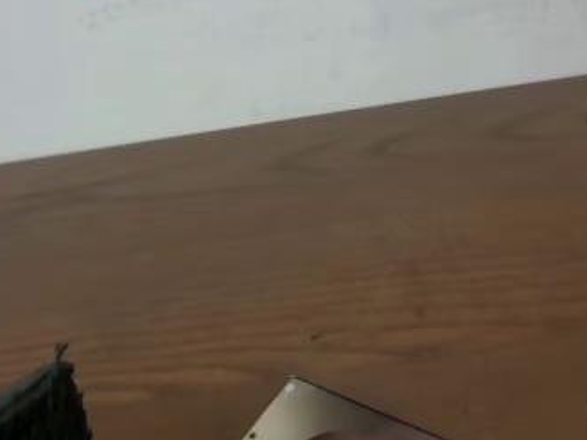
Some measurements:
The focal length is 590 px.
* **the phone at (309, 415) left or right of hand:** Left.
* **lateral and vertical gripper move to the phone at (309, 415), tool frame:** 2.4 cm to the left, then 15.0 cm down.
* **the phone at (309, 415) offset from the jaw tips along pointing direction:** 13.6 cm.
